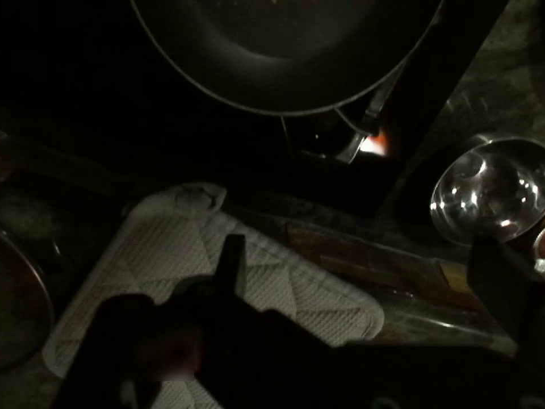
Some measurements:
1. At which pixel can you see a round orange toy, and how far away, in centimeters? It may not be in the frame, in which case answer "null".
null
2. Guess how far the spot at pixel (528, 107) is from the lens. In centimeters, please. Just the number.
41.6
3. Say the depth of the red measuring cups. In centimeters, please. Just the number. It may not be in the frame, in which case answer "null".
null
